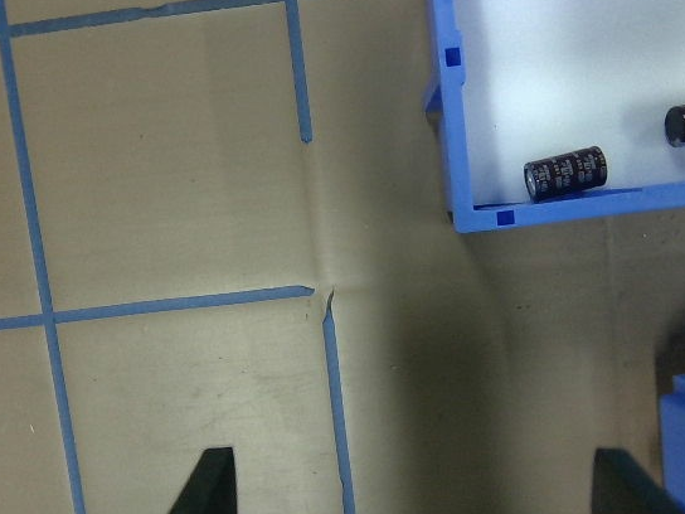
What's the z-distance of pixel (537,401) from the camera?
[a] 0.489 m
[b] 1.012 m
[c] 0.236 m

a

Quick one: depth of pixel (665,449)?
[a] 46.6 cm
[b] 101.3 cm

a

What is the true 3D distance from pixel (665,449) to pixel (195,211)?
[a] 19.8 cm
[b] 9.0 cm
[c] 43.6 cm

c

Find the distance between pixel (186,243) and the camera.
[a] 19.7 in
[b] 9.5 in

a

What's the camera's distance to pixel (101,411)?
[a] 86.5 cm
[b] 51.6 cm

b

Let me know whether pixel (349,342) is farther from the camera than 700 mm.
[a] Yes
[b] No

b

